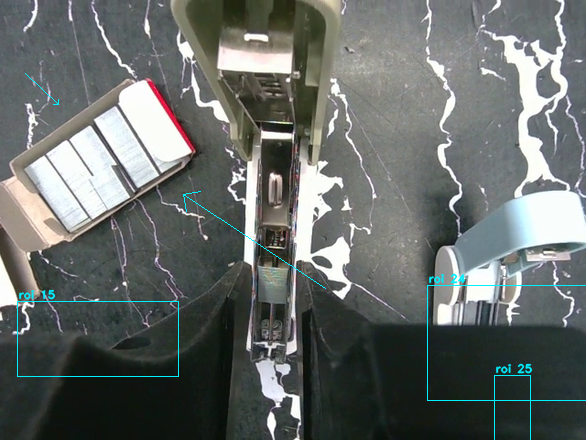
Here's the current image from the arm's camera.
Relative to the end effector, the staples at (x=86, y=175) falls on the left.
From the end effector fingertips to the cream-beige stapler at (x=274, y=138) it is 0.050 meters.
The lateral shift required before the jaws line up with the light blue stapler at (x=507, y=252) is 0.074 meters to the right.
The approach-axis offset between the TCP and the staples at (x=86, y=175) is 0.048 meters.
